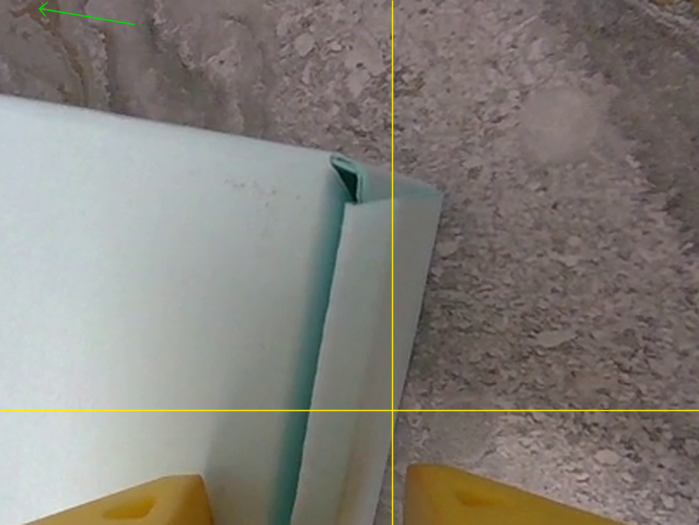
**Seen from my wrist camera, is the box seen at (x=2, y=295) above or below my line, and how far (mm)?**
up by 18

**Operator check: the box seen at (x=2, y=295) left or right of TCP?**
left

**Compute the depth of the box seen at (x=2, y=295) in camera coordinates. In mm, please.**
109

